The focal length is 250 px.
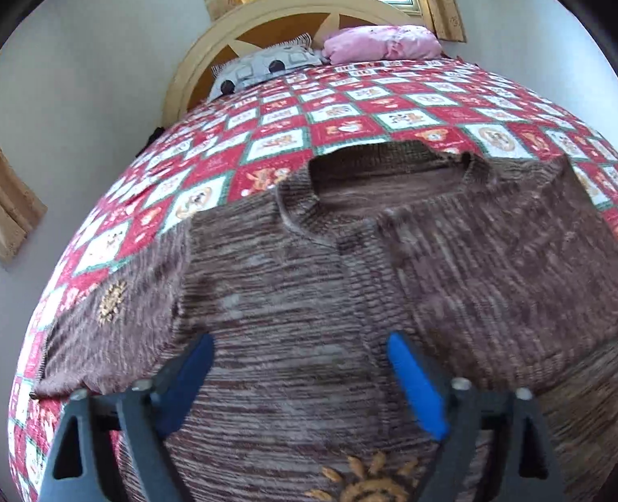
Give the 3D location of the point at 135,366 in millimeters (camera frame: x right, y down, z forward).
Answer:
(-128, 83, 134)

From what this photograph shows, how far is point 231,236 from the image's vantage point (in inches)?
7.54

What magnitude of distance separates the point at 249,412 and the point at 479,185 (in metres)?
0.22

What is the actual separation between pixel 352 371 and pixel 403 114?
34.8 centimetres

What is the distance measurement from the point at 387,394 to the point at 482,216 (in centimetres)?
13.1

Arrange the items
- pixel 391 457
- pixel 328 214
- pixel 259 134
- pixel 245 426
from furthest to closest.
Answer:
pixel 259 134 → pixel 328 214 → pixel 245 426 → pixel 391 457

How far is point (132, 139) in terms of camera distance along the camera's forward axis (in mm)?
1362

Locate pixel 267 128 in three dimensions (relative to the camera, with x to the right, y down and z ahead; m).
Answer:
(-0.068, -0.209, 0.379)

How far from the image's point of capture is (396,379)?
0.323 ft

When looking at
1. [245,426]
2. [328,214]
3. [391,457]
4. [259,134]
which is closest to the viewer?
[391,457]

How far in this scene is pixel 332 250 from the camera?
161 mm

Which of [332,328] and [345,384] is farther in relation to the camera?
[332,328]

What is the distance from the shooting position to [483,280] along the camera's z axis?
11.3cm

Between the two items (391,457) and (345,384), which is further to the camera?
(345,384)

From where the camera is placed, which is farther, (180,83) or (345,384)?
(180,83)

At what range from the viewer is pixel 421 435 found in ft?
0.25

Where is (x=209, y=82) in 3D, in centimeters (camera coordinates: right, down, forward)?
(-59.1, -105.4, 117.4)

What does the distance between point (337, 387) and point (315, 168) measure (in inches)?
6.31

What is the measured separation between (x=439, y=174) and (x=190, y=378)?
0.22 m

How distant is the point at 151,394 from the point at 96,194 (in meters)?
1.77

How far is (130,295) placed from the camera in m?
0.19

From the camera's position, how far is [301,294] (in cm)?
14.4

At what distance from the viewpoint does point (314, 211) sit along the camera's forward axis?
18.3 cm
